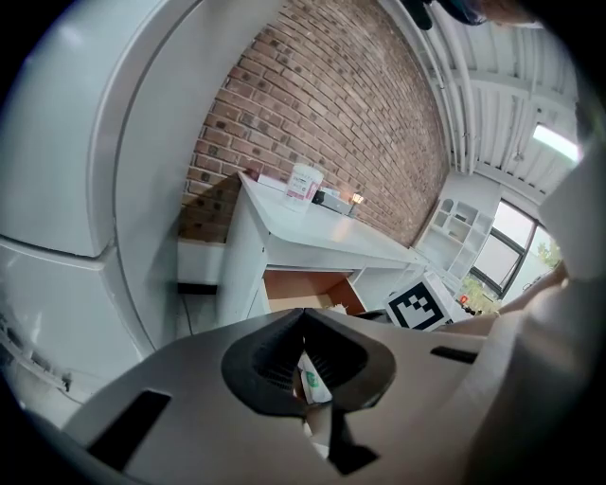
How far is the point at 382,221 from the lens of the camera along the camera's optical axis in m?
1.391

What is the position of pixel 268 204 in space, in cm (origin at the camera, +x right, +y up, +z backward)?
(-5.1, 5.6, -21.2)

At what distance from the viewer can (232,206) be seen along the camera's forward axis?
0.650 meters

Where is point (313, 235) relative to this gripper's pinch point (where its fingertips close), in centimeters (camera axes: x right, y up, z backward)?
(0.7, 6.0, -6.1)

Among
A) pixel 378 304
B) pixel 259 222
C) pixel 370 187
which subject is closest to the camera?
pixel 259 222

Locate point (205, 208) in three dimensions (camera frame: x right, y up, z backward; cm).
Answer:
(-44.8, 14.8, -59.2)

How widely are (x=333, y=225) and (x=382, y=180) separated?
110.3cm

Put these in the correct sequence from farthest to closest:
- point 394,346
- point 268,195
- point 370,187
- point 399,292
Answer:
point 370,187, point 268,195, point 399,292, point 394,346

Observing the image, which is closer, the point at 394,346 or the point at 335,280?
the point at 394,346

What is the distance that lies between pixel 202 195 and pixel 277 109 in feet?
1.699

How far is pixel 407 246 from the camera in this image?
2351mm

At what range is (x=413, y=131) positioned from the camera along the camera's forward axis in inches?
37.45

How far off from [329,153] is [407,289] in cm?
81.6

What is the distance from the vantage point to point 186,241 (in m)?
0.604

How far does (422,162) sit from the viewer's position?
126.7 cm

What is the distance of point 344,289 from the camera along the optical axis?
432 millimetres

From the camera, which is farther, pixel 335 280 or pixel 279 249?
pixel 335 280

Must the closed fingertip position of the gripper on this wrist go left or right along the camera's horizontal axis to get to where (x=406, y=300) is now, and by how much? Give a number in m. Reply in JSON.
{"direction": "right", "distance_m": 0.125}

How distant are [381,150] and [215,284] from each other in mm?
1489

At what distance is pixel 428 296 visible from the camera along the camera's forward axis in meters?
0.133

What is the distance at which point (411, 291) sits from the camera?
0.150 m

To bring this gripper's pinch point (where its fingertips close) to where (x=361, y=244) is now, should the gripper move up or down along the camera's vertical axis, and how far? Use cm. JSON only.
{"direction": "up", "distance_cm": 4.5}

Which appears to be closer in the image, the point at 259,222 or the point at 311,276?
the point at 259,222

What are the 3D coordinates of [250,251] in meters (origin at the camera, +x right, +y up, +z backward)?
(-0.101, -0.022, -0.274)

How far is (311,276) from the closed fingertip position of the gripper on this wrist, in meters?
0.235

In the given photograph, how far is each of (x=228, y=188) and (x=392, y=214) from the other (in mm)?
1592

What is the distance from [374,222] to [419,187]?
3.182 feet
